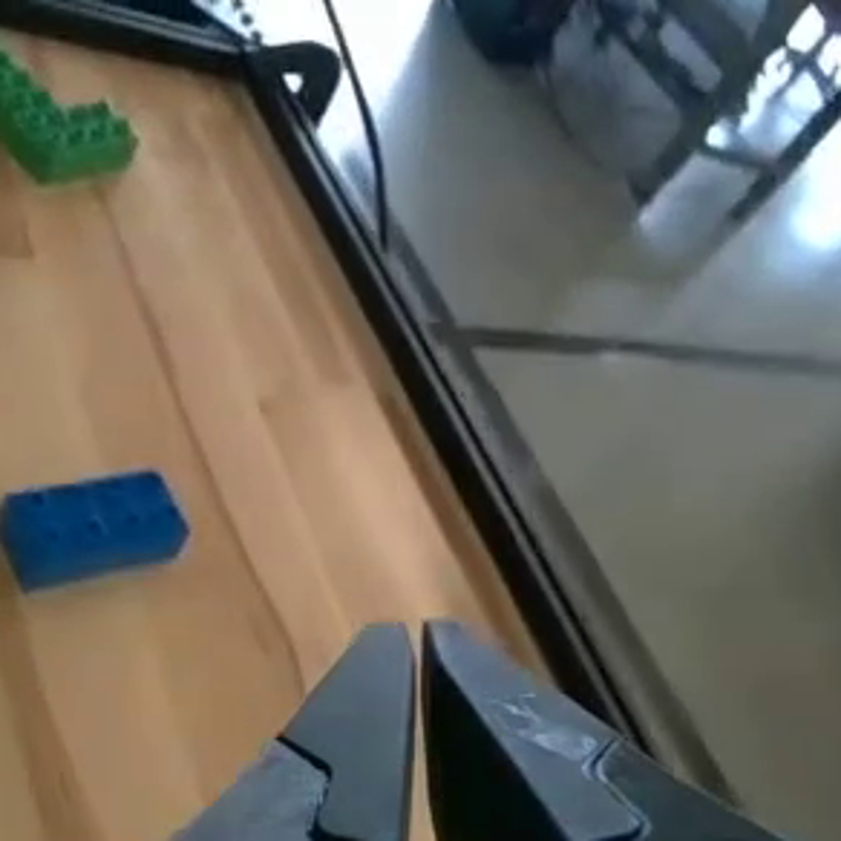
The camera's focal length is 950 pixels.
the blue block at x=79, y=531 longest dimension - 7 cm.
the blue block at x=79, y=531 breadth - 4 cm.
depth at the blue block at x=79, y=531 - 34 cm.
